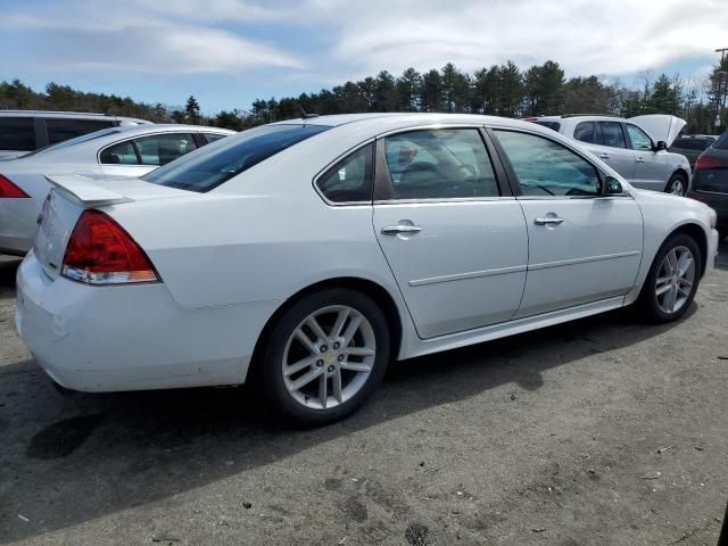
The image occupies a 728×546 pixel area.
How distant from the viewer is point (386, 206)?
297 cm

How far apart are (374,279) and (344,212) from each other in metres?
0.36

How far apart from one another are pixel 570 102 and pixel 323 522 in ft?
220

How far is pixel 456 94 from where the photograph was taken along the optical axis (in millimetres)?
67562

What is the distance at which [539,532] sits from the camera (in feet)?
7.11

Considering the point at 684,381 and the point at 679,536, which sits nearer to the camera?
the point at 679,536

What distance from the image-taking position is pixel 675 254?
4.44 m

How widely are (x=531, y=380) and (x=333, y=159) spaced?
1758mm

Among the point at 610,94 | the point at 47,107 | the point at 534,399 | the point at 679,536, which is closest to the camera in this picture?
the point at 679,536

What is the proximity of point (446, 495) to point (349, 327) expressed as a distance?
0.92m

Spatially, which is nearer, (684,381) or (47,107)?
(684,381)

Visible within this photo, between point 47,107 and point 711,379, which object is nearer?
point 711,379

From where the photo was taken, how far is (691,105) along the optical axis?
2564 inches

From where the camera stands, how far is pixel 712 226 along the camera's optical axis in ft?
15.4

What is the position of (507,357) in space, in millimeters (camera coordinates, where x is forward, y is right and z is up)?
(3846, 945, -556)

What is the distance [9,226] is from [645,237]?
5.23 m

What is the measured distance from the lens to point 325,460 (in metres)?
2.62

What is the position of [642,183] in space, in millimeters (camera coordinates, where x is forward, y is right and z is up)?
(10352, 4915, 1578)

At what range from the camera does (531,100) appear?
223 feet

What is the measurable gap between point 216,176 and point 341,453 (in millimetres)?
1435

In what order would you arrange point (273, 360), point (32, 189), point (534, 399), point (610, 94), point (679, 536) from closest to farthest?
point (679, 536), point (273, 360), point (534, 399), point (32, 189), point (610, 94)

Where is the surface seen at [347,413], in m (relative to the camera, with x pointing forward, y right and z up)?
(2.96, -0.08, -0.71)

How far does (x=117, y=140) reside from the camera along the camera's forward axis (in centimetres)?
608
